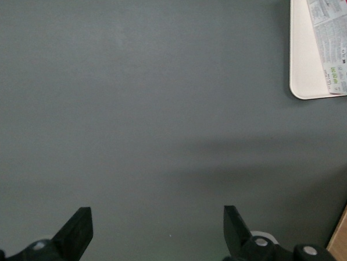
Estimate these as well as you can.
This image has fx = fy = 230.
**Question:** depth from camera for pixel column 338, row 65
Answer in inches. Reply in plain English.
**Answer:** 17.8 inches from the camera.

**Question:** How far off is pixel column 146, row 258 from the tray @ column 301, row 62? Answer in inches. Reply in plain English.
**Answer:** 23.5 inches or so.

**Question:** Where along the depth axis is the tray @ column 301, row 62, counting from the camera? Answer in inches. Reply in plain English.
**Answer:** 18.5 inches from the camera.

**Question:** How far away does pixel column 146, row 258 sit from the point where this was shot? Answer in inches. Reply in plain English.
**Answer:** 23.0 inches or so.

